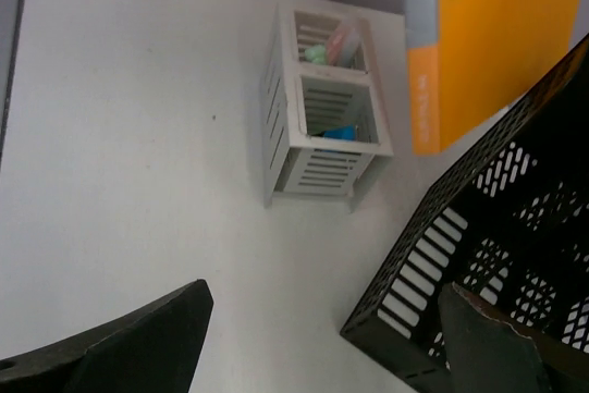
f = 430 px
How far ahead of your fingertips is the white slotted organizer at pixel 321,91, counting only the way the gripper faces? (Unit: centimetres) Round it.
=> 32 cm
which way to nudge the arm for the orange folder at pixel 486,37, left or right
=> right
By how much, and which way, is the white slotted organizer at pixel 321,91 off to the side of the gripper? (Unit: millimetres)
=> 17 mm left
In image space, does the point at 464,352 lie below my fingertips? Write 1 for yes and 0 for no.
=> 1
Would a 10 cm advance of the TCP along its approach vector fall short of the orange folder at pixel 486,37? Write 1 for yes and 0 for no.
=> 1
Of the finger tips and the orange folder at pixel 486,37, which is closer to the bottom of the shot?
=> the finger tips
